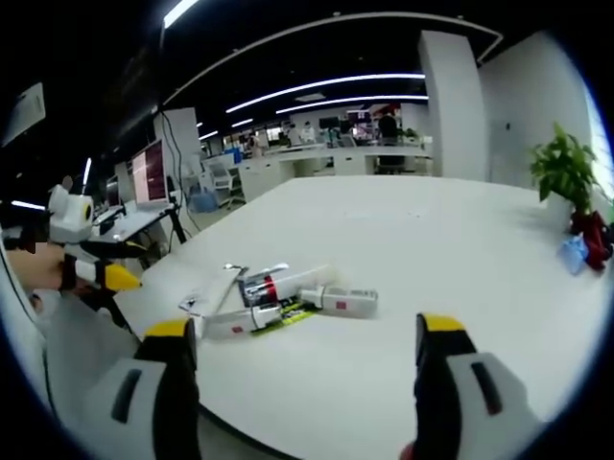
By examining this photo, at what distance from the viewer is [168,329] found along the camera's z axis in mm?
77

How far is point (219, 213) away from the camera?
324.2 centimetres

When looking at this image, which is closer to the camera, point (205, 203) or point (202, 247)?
point (202, 247)

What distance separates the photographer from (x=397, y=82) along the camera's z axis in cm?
404.8

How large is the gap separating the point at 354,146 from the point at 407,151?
3.798 feet

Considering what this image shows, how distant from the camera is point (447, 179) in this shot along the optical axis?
2.831 ft

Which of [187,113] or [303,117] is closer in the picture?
[187,113]

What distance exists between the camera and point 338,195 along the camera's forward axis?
32.13 inches

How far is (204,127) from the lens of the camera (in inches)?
182.68

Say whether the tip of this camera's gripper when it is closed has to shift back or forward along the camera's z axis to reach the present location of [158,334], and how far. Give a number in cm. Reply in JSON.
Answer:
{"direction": "back", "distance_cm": 5.8}

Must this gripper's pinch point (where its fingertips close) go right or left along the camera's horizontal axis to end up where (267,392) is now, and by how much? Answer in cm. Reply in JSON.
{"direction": "left", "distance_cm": 5.6}

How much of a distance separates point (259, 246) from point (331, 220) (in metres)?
0.22

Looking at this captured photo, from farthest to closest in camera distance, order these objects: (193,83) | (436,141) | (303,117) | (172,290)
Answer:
1. (303,117)
2. (193,83)
3. (436,141)
4. (172,290)

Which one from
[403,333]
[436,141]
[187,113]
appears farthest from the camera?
[187,113]

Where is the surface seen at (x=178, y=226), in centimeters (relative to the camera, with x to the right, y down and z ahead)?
(-55.4, -1.1, 76.1)

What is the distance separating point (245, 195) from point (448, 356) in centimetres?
335.7

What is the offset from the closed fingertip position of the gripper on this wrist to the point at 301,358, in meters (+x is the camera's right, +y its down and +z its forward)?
(-0.016, 0.111, 0.092)

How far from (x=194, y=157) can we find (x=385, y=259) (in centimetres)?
414.7

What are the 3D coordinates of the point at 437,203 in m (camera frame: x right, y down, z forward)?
(0.467, -0.090, 0.594)

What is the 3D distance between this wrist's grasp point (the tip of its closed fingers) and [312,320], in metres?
0.17

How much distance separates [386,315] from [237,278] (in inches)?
11.51

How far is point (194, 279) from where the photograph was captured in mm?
412

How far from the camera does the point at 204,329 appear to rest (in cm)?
26.1

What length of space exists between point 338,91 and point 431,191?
5474 mm

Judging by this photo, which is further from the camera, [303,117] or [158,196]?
[303,117]

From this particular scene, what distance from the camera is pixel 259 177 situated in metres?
2.91

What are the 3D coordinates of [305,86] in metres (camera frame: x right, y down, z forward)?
(0.008, -3.486, 4.033)
